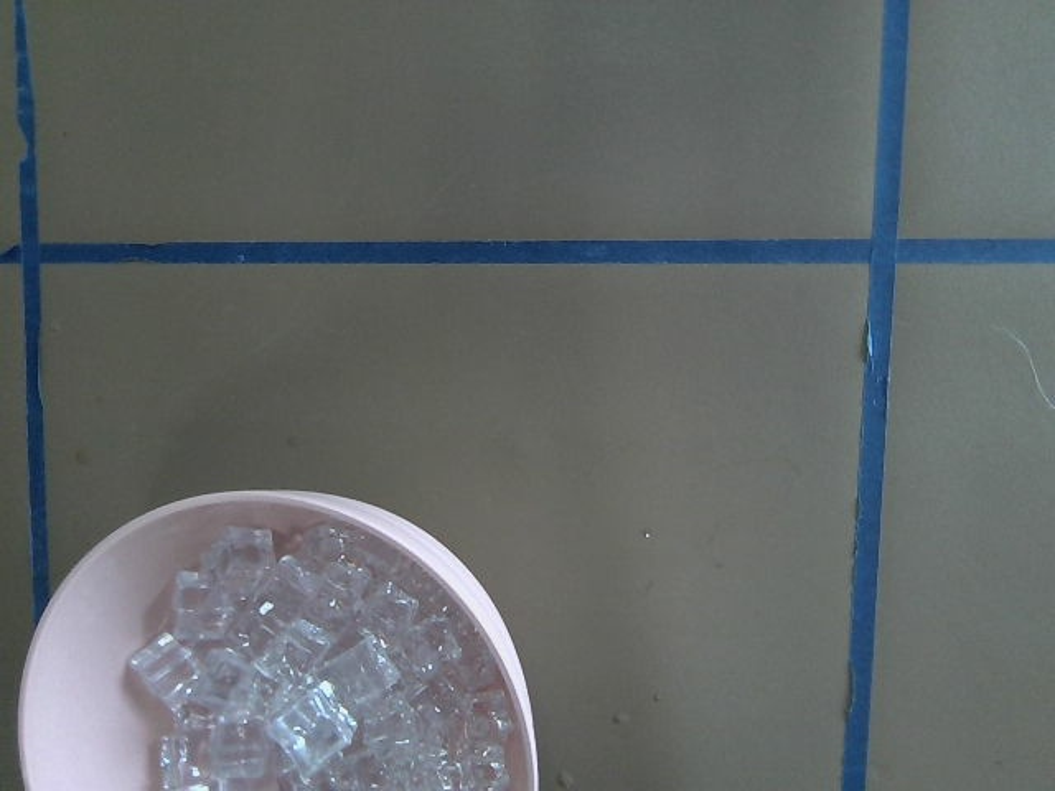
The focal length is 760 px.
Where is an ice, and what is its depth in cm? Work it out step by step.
Pixel: (314, 729)
Edge pixels: (294, 702), (333, 755)
Apparent size = √((333 − 294)² + (755 − 702)²) = 66 px
Physical size ≈ 2.6 cm
Distance from the camera = focal length × physical size / apparent size = 760 × 2.6 / 66 = 29.9 cm
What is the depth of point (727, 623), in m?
0.346
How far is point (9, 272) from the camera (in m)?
0.384
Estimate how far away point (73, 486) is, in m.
0.389
